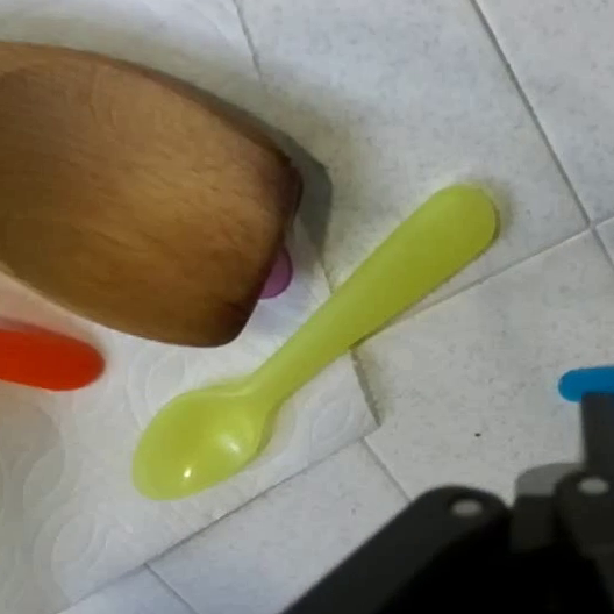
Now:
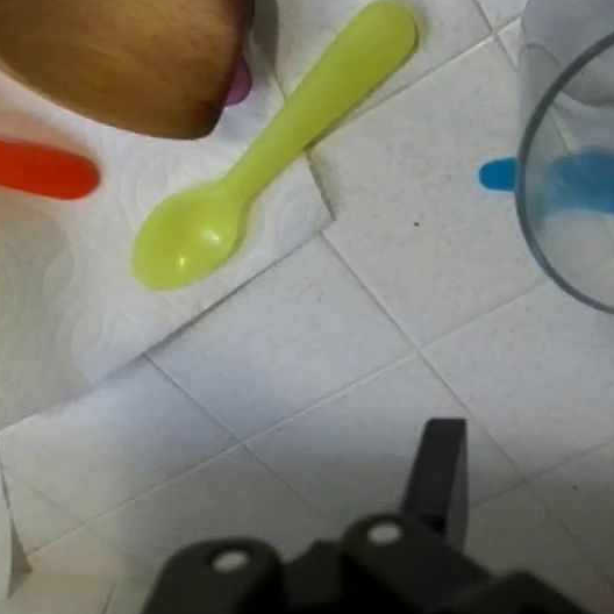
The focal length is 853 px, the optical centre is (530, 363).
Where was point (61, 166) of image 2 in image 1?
[58, 354]
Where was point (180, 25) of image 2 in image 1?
[211, 208]
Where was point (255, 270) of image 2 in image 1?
[279, 477]
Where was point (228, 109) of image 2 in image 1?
[262, 302]
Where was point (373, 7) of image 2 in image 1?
[448, 193]
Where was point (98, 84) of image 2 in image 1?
[102, 277]
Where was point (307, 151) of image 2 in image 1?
[353, 349]
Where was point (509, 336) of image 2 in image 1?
hidden
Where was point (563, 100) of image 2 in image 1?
out of view
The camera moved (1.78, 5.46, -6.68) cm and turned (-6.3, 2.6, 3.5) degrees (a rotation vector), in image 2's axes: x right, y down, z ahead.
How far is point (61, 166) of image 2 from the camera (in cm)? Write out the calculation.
Same point in image 1: (58, 354)
Lens distortion: small
Without the rotation = (58, 354) rotated by (6.3, -2.6, -3.5) degrees = (1, 289)
Parallax in y = 289 - 166 = 123 px
Pixels from centre = 289 - 363 = -74 px
Depth = (focal length × move down - pixels from centre × move ahead) / parallax = (853 × 5.46 - (-74) × (-6.68)) / 123 = (4657.38 - 494.32) / 123 = 4163.06 / 123 = 33.8 cm
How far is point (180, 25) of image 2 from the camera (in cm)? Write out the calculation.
Same point in image 1: (211, 208)
Lens distortion: small
Without the rotation = (211, 208) rotated by (6.3, -2.6, -3.5) degrees = (145, 127)
Parallax in y = 127 - 25 = 102 px
Pixels from centre = 127 - 363 = -236 px
Depth = (focal length × move down - pixels from centre × move ahead) / parallax = (853 × 5.46 - (-236) × (-6.68)) / 102 = (4657.38 - 1576.48) / 102 = 3080.9 / 102 = 30.2 cm
